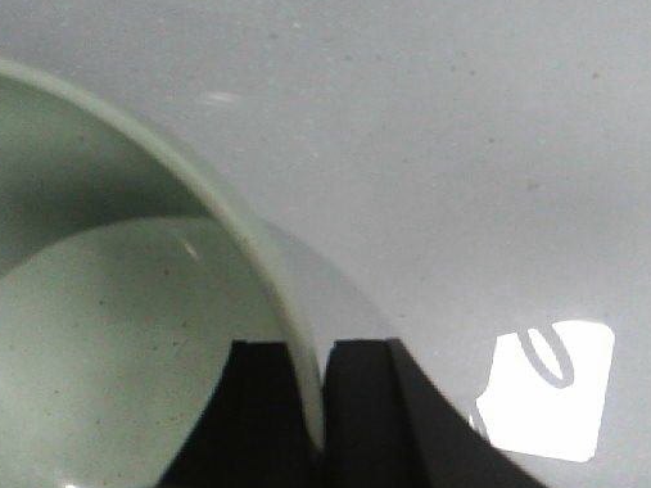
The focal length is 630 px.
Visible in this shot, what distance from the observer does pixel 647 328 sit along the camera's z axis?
16.7 centimetres

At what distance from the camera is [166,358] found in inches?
6.15

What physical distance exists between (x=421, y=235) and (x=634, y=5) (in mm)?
76

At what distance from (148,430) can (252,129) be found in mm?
82

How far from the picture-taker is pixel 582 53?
158 mm

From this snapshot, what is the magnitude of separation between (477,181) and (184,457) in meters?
0.112

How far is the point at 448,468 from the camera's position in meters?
0.078

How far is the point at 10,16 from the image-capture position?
0.175 m

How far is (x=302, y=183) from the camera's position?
0.172 meters

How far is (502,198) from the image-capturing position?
16.6 centimetres

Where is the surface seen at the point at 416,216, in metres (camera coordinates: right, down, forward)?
(0.024, -0.007, 0.170)

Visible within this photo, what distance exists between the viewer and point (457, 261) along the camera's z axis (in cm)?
17.1

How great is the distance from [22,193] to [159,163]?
1.27 inches

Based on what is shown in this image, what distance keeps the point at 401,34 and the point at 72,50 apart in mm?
91

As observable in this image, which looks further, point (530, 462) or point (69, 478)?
point (530, 462)

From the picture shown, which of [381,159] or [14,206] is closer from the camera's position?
[14,206]

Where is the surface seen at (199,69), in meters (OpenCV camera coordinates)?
(-0.034, -0.048, 0.171)

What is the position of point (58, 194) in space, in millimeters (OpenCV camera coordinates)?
(-63, -12, 147)

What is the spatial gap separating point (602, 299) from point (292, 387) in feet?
0.341

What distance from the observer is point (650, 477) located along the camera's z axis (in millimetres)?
173
